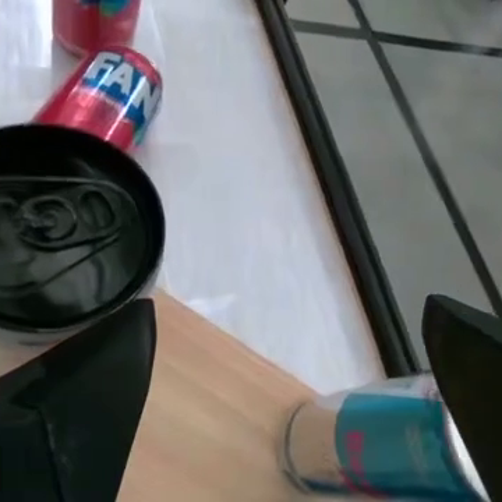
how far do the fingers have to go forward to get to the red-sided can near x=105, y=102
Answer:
8.3 inches
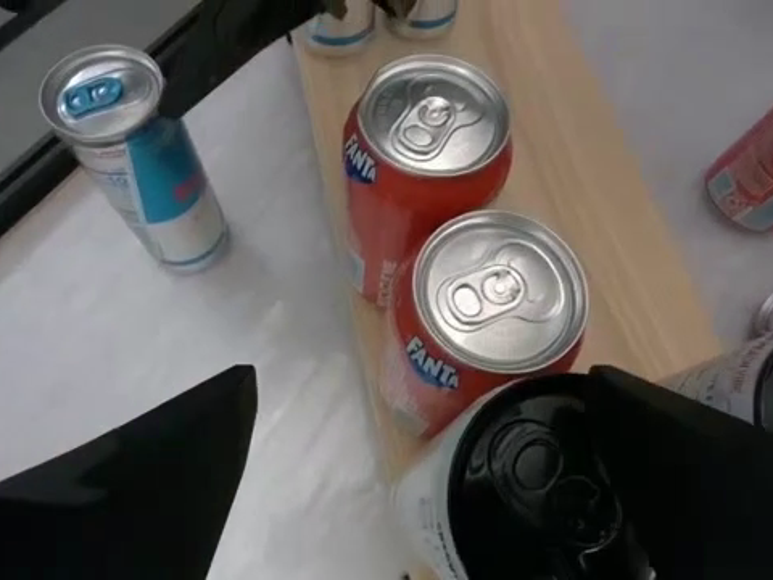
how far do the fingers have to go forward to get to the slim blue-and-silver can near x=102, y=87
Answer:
5.6 inches
